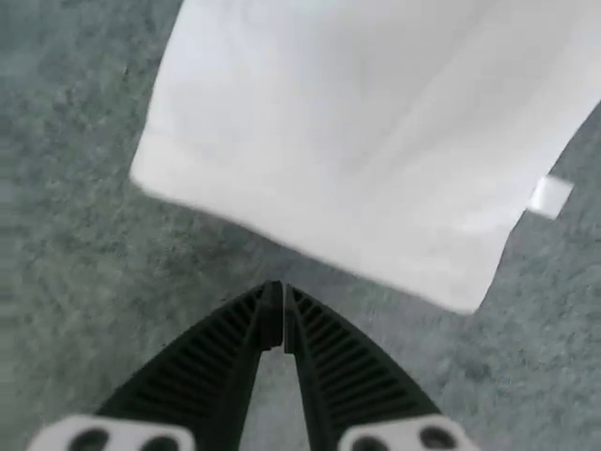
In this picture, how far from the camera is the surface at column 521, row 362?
22.1 centimeters
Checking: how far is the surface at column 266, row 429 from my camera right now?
23.3 centimeters
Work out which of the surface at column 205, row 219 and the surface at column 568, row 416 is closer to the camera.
The surface at column 205, row 219
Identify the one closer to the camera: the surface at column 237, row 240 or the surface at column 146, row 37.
The surface at column 146, row 37
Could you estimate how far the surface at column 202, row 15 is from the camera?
15.6 centimeters
